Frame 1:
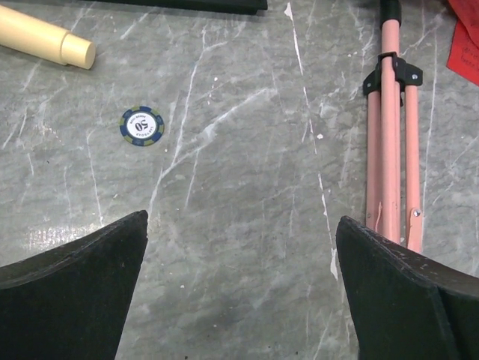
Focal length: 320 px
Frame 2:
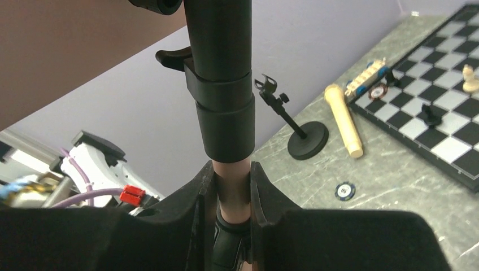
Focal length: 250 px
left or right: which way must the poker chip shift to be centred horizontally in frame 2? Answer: left
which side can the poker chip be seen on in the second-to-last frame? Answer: left
